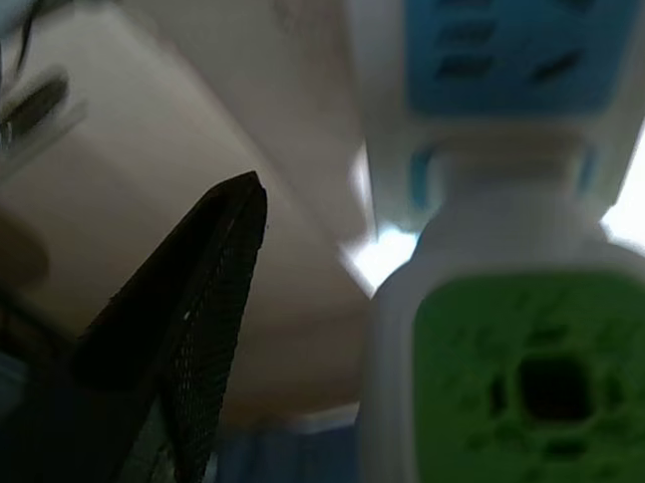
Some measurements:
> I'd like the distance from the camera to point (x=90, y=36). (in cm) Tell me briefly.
The z-distance from the camera to point (x=90, y=36) is 105.7 centimeters.
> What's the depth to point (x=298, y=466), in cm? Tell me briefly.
Point (x=298, y=466) sits 148.7 centimeters from the camera.
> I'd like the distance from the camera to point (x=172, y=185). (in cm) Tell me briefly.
Point (x=172, y=185) sits 130.7 centimeters from the camera.
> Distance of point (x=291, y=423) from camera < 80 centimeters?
No
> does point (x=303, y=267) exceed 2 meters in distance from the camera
No
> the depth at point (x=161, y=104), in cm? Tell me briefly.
The distance from the camera to point (x=161, y=104) is 114.8 centimeters.
